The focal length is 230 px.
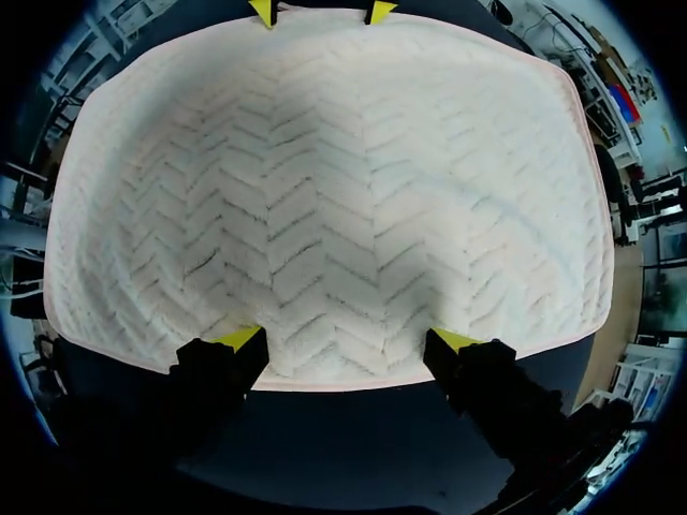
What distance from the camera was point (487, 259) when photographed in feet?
0.364

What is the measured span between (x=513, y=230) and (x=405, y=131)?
9.0 centimetres

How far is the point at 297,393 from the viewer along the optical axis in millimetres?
104

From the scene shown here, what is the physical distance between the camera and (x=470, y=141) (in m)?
0.117

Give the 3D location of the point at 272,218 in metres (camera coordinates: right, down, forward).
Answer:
(-0.039, -0.019, 0.109)

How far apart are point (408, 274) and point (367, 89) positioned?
0.118 metres

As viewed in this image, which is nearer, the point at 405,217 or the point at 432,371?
the point at 432,371

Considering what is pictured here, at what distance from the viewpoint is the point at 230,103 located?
0.115 meters

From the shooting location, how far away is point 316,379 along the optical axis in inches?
4.09

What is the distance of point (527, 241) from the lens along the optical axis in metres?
0.113

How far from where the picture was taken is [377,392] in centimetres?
10.6

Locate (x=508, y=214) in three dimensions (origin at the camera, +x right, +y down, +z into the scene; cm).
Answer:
(9.9, -2.6, 11.3)

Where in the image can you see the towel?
[320, 16]

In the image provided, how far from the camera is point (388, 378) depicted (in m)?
0.106

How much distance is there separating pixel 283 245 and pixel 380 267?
4.9 cm

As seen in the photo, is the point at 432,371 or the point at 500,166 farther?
the point at 500,166

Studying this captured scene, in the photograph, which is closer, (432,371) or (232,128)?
(432,371)

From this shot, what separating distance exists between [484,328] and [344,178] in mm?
115
